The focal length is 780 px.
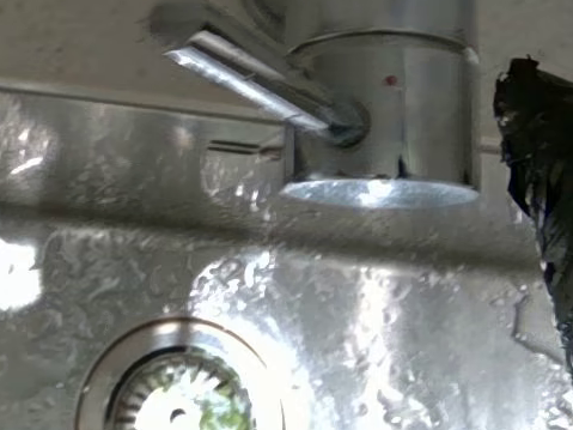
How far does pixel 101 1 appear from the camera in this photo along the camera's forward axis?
0.784 ft

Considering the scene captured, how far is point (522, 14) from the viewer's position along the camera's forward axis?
0.278 m

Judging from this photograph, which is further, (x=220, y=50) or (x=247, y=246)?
(x=247, y=246)

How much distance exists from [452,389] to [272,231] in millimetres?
139

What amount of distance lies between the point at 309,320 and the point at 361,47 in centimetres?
30.8

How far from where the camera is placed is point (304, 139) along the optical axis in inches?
6.73

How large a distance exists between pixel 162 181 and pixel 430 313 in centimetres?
20.8

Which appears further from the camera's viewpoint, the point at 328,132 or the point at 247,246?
the point at 247,246

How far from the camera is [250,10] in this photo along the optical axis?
24.4cm

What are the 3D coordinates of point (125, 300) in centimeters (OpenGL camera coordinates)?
(-9.1, -4.8, -43.3)

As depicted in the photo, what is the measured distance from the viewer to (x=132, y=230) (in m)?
0.430

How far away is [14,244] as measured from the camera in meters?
0.417

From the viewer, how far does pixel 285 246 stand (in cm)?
45.6

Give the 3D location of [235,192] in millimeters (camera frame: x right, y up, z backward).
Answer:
(-24, 10, -353)

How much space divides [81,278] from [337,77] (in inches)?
11.62

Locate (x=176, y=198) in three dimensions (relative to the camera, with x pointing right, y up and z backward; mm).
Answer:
(-52, 8, -366)

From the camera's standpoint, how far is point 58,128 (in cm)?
26.8

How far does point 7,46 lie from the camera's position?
0.759 feet

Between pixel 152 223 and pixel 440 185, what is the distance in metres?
0.270

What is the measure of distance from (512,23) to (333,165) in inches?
5.45
